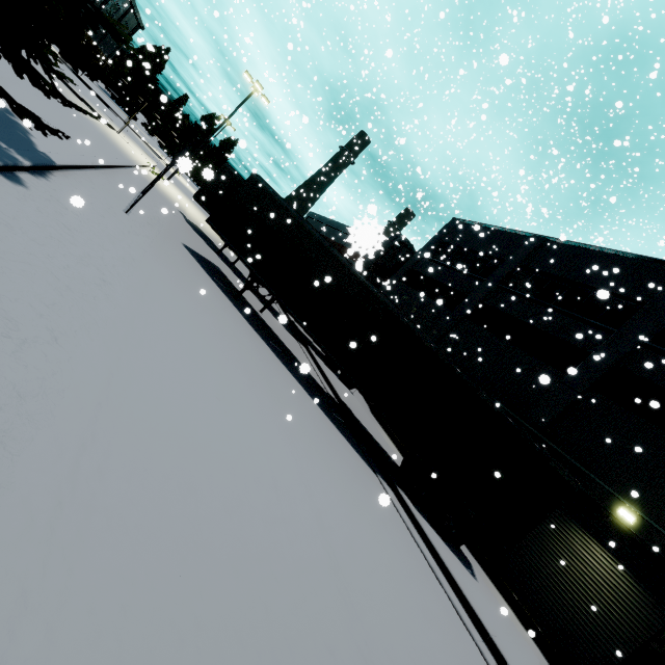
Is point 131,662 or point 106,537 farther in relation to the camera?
point 106,537

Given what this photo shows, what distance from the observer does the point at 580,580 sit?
37.1ft

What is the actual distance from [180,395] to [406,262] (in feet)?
84.3

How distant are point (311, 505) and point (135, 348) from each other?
381 centimetres

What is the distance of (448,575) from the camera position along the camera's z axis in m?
7.95

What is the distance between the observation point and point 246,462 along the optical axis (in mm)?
5078

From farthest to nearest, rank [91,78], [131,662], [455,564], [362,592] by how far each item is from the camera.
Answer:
[455,564], [91,78], [362,592], [131,662]

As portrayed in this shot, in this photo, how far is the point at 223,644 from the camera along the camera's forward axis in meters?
2.75

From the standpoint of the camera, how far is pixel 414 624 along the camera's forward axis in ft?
17.5

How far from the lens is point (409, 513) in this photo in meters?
9.35

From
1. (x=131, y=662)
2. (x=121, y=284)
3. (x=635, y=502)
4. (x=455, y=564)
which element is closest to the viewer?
(x=131, y=662)

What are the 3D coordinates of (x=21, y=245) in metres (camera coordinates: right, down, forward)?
(-4.24, -1.18, 4.54)

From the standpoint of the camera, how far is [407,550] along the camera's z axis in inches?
301

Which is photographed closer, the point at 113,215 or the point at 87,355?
the point at 87,355

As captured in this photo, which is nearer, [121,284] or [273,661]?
[273,661]

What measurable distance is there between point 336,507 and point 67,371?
4978 millimetres

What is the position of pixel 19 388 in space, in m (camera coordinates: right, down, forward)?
(-2.77, 0.49, 2.94)

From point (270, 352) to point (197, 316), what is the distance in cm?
353

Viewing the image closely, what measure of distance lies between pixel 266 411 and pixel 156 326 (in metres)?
2.79

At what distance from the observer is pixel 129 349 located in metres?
4.90

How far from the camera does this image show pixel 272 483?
5.21 meters

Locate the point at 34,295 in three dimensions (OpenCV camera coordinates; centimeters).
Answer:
(-357, -44, 398)

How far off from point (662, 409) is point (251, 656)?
1620cm
